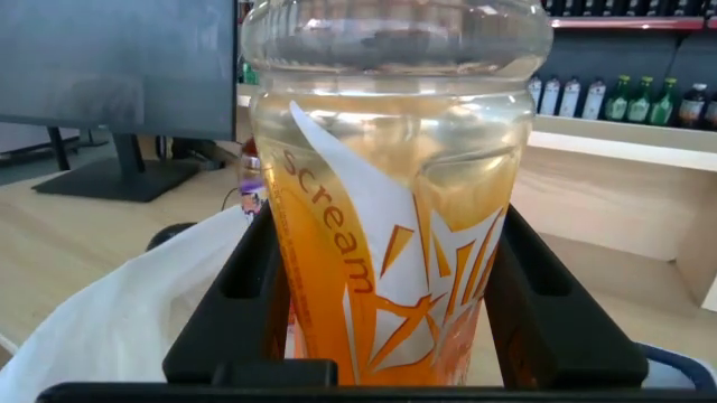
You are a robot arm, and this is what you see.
Q: checking depth order, the spot at 243,97 or the spot at 199,273 nearer the camera?
A: spot at 199,273
Q: I want to know how far the spot at 199,273 is from the spot at 193,48. Report lengths in inches. Leave out the unit.
A: 16.3
Q: Depth to the spot at 199,59, please. Report lengths in inches. Leave out the unit.
A: 24.1
